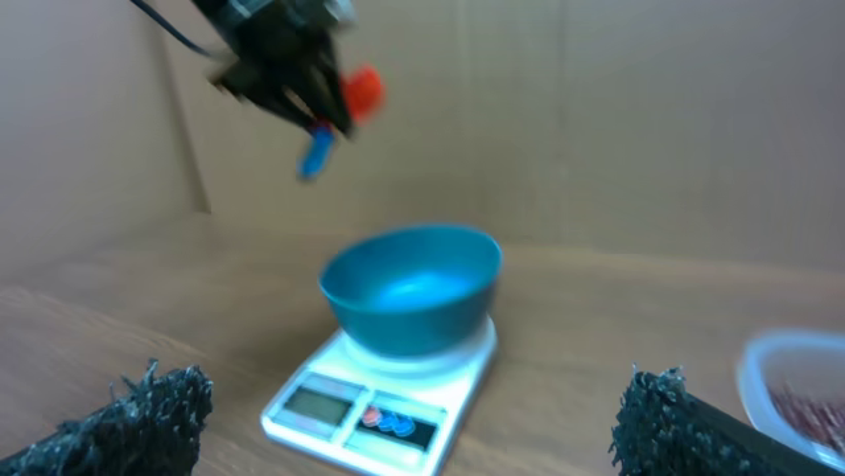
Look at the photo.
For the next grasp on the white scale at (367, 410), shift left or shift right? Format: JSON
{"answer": "left"}
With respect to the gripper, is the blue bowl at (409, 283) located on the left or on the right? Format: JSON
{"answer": "left"}
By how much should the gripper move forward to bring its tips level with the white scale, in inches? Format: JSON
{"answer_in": 7.2}
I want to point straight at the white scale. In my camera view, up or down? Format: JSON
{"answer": "down"}
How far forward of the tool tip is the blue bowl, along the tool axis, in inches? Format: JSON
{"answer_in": 13.2}
